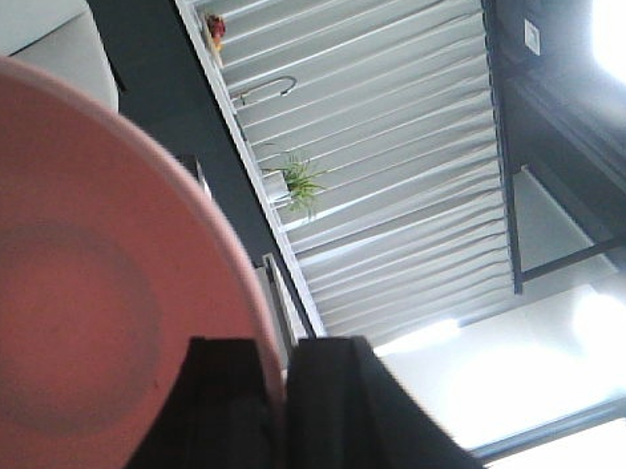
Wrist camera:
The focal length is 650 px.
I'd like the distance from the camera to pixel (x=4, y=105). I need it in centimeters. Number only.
13.5
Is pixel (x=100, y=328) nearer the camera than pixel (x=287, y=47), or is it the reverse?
pixel (x=100, y=328)
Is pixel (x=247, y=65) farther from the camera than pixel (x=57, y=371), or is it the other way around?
pixel (x=247, y=65)
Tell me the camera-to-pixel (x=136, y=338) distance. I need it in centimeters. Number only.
16.8
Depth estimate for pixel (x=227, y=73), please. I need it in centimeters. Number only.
348.5
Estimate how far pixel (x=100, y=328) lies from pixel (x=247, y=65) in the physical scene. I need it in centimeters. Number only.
346.9
